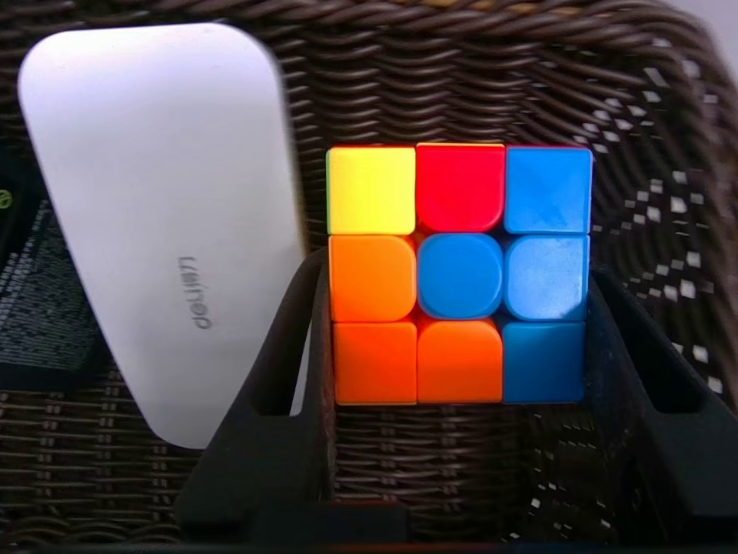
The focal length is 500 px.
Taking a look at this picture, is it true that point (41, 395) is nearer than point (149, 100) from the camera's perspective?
No

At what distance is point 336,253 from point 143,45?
0.07m

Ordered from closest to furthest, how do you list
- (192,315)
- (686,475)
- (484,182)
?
(686,475)
(484,182)
(192,315)

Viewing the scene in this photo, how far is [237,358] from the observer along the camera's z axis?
0.492 ft

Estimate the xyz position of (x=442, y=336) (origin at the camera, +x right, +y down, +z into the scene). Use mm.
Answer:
(17, 13, 111)

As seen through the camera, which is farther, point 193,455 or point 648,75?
point 193,455

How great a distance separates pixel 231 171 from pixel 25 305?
76 millimetres

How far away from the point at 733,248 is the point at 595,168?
0.184 ft

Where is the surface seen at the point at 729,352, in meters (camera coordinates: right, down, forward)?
(0.081, 0.017, 0.104)

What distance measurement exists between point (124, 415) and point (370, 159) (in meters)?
0.15

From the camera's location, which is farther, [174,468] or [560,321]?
[174,468]

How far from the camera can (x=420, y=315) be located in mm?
114

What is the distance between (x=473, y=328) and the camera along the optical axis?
0.11 metres

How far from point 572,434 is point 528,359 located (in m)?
0.07

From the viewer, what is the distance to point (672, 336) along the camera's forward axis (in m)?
0.12

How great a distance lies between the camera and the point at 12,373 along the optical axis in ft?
0.51

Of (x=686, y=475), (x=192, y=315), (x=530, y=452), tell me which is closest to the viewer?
(x=686, y=475)

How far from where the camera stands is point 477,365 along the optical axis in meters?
0.11

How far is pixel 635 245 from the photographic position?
0.14m

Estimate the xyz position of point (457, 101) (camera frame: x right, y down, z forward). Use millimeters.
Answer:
(28, -55, 153)

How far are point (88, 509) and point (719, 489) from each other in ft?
0.67

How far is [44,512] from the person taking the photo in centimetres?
18.9

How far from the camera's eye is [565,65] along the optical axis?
13.3 centimetres
